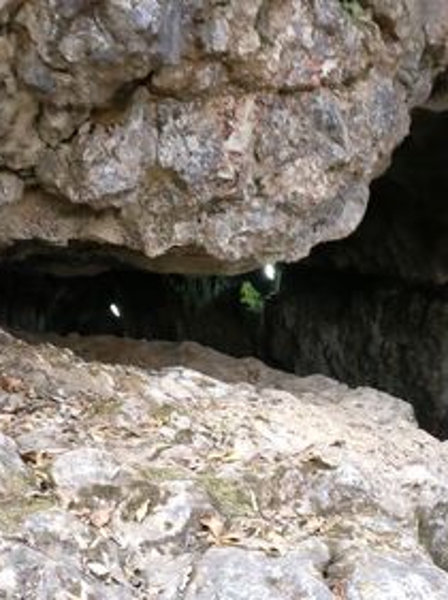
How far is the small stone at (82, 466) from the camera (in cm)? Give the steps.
Endpoints: (49, 474), (121, 464)
Real size ≈ 32.9 cm
Apparent size = sqrt((121 - 49)^2 + (474 - 464)^2) = 73 px
Focal length ≈ 870 px
Depth = focal length * real size / apparent size = 870 * 32.9 / 73 = 392.1 cm
